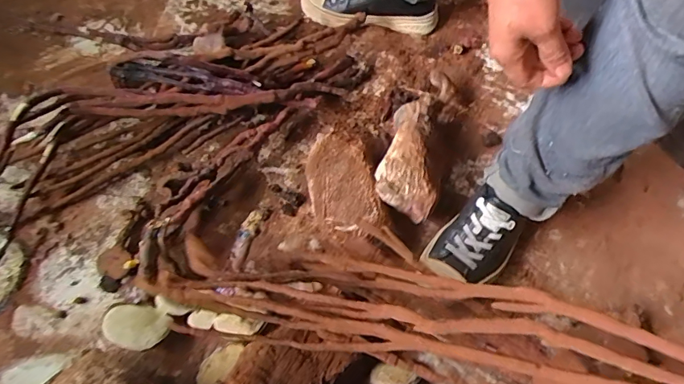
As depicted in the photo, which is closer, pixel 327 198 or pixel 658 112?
pixel 658 112

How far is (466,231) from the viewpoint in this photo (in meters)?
0.604

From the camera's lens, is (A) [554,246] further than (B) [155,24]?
No

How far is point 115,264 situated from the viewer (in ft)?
2.003

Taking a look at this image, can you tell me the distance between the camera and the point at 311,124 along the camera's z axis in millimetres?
723

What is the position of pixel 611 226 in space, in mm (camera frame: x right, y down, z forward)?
(390, 51, 679)

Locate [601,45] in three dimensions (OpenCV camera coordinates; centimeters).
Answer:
(22.7, -12.8, 40.9)

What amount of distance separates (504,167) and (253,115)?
0.360 meters

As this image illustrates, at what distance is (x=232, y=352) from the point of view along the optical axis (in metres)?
0.562

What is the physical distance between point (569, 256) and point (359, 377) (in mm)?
338

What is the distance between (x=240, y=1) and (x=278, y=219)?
16.84 inches

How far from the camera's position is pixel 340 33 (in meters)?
0.732

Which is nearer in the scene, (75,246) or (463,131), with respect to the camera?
(75,246)

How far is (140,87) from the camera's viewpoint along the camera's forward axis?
2.237ft

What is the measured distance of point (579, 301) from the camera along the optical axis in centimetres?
62.9

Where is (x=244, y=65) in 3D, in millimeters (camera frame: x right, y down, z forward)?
(-150, -195, 721)

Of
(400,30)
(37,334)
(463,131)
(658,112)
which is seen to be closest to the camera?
(658,112)

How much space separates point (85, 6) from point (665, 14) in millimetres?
836

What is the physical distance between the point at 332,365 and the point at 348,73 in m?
0.458

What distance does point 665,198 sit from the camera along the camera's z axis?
2.302ft

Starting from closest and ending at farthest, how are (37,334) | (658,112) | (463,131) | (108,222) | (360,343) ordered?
(658,112), (360,343), (37,334), (108,222), (463,131)

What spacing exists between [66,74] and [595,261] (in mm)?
849

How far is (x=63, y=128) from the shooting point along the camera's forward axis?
645mm
